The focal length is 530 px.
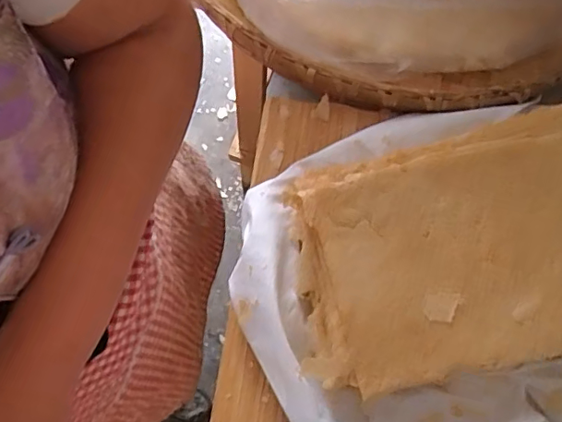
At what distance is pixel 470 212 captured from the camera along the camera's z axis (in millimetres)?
475

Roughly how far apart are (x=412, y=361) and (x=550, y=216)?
181mm

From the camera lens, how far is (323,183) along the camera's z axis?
0.483 m

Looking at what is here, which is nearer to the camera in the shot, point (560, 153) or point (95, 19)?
point (95, 19)

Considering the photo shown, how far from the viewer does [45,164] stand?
237 millimetres

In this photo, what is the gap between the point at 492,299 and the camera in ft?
1.532

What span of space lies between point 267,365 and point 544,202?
0.962ft

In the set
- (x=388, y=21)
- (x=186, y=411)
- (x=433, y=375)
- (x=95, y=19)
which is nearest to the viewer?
(x=95, y=19)

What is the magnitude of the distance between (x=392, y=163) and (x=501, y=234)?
11.7 cm

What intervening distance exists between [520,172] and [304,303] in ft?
0.779

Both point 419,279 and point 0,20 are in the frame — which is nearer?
point 0,20

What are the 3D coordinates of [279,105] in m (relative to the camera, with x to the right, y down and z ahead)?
(-0.002, -0.124, 0.606)

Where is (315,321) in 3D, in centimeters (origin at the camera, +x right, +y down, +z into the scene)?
(3.3, 10.3, 50.9)

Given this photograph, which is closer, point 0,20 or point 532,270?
point 0,20

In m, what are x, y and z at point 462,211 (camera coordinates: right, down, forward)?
(0.166, 0.000, 0.474)

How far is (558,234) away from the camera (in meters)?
0.470

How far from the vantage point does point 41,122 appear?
0.228 m

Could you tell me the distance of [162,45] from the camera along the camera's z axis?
30.1cm

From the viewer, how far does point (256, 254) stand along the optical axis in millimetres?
493

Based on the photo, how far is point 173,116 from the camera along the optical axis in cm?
29.9

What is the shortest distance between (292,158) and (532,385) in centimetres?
32.5

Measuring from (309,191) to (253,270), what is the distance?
3.50 inches

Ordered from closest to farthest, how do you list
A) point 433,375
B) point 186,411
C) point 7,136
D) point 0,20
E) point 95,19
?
point 0,20 → point 7,136 → point 95,19 → point 433,375 → point 186,411
